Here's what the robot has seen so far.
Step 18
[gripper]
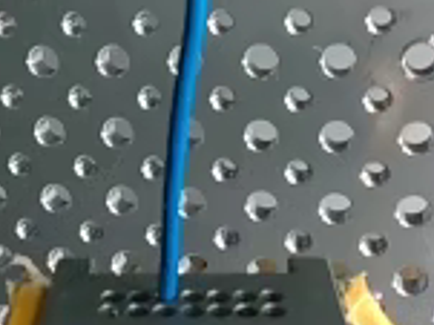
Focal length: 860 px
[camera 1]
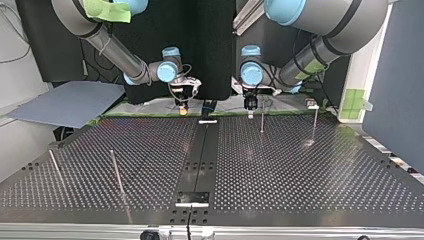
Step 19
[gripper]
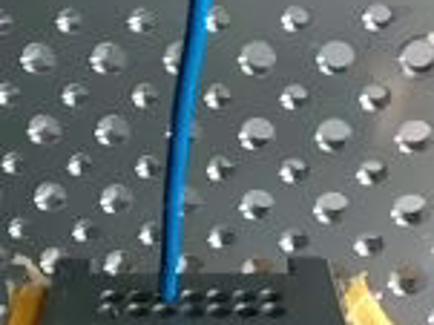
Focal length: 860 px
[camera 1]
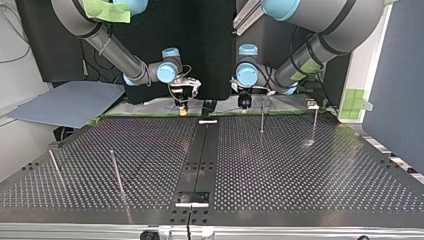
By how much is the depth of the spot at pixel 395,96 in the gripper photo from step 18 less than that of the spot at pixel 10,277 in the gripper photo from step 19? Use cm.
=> 3.4cm
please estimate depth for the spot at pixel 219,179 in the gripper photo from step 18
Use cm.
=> 23.8cm
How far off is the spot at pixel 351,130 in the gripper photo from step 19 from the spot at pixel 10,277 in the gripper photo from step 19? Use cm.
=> 11.1cm
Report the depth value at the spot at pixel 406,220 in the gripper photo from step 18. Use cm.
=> 23.4cm
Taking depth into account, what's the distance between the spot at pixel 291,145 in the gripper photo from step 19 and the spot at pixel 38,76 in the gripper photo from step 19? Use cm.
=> 7.2cm
